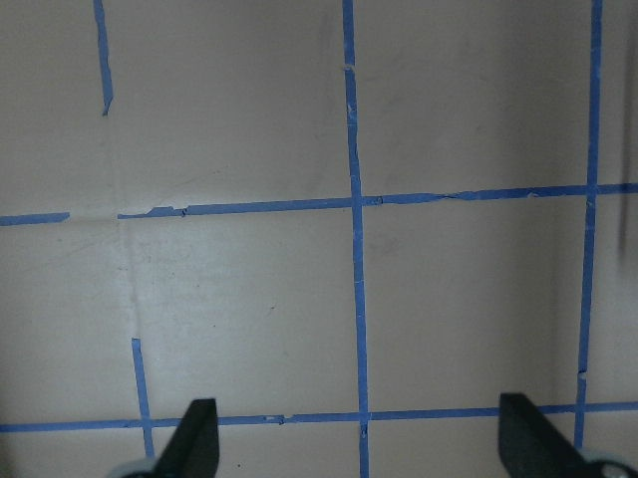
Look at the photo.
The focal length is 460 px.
depth at the surface at x=223, y=373: 20.2 inches
range to the surface at x=622, y=458: 20.4 inches
the surface at x=204, y=156 z-depth: 18.7 inches
depth to the surface at x=32, y=188: 19.1 inches
estimated depth of the surface at x=22, y=150: 18.8 inches
